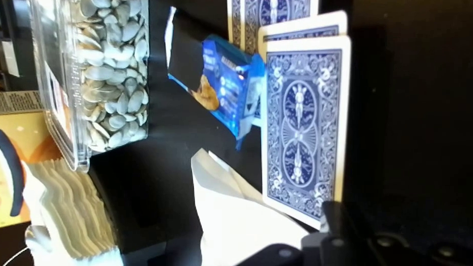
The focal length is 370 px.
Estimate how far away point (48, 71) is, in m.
0.372
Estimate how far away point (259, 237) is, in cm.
23.9
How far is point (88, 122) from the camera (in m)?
0.337
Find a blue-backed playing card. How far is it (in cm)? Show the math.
Location: (308, 62)
Endpoints: (298, 219), (308, 38)
Apparent size = √((308 − 298)² + (219 − 38)²) = 181 px
True size ≈ 9.2 cm
Depth = focal length × true size ÷ apparent size = 370 × 9.2 ÷ 181 = 18.8 cm
